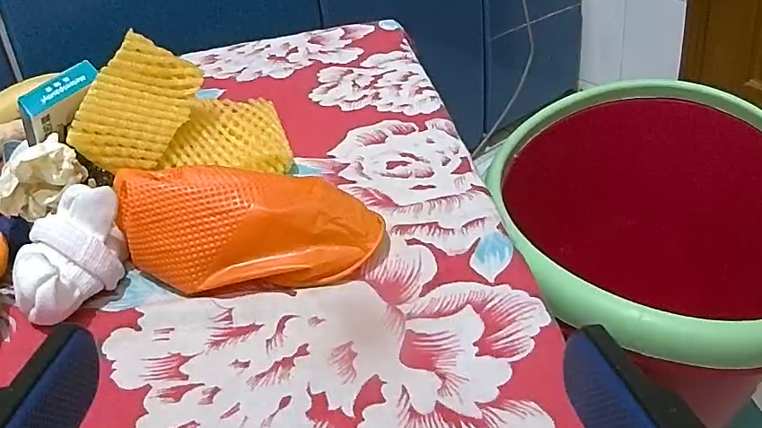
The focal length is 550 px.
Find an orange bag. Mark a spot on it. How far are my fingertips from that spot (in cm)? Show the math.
Where the fingertips would meet: at (340, 321), depth ≈ 12.9 cm
Orange bag: at (203, 229), depth ≈ 23.9 cm
Ahead = object depth - fingertip depth = 23.9 - 12.9 = 11.0 cm
Right of the fingertips ≈ -6.0 cm
Down from the fingertips ≈ -1.0 cm
Total distance = √(ahead² + right² + down²) = √(11.0² + (-6.0)² + (-1.0)²) = 12.6 cm
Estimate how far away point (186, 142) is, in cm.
32.1
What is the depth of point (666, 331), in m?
0.200
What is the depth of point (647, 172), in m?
0.395
